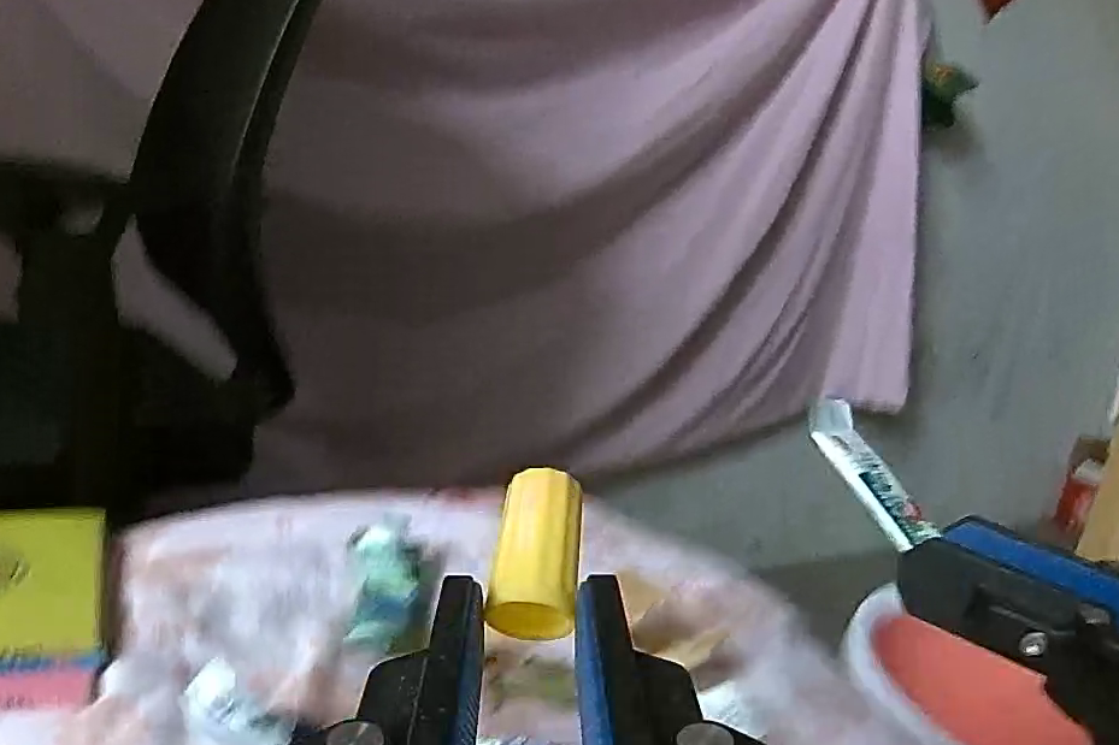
Would nudging the camera leftward bring the crumpled greenish wrapper closer to the middle of the view?
yes
The crumpled greenish wrapper would end up on which side, right or left, if the picture were turned through 180°?
right
